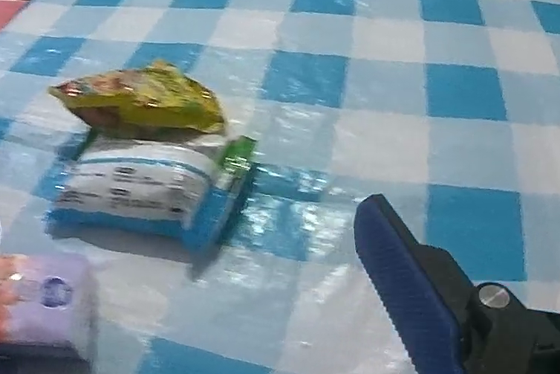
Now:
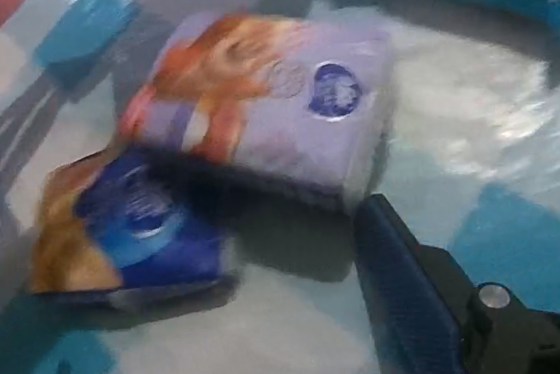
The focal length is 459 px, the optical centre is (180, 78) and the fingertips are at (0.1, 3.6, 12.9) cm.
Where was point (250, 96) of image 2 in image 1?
[9, 302]
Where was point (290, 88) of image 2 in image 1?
[31, 295]
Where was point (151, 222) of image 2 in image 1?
out of view
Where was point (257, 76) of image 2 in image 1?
[11, 290]
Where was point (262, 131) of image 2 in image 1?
[20, 321]
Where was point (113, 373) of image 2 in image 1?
out of view
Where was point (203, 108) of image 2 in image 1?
out of view
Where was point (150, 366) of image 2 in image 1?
out of view
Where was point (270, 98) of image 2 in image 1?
[21, 302]
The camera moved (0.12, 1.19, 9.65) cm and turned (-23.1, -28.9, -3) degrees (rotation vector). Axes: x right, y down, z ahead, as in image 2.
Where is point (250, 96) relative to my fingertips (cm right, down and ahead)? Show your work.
In image 1: (9, 302)
Lens distortion: too large to triangulate
Depth by eye ≈ 12.0 cm
Right of the camera = (x - centre x) * depth / focal length = (250 - 180) * 12.0 / 459 = 1.8 cm
Down from the camera = (y - centre y) * depth / focal length = (96 - 78) * 12.0 / 459 = 0.5 cm
Offset = (right, down, depth) - fingertips = (1.8, 0.5, 12.0) - (0.1, 3.6, 12.9) = (1.7, -3.1, -0.9) cm
Between the fingers? no
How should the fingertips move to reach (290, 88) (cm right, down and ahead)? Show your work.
In image 1: (31, 295)
Lens distortion: too large to triangulate
Depth by eye ≈ 11.7 cm
Right of the camera = (x - centre x) * depth / focal length = (290 - 180) * 11.7 / 459 = 2.8 cm
Down from the camera = (y - centre y) * depth / focal length = (88 - 78) * 11.7 / 459 = 0.3 cm
Offset = (right, down, depth) - fingertips = (2.8, 0.3, 11.7) - (0.1, 3.6, 12.9) = (2.7, -3.3, -1.2) cm
Between the fingers? no
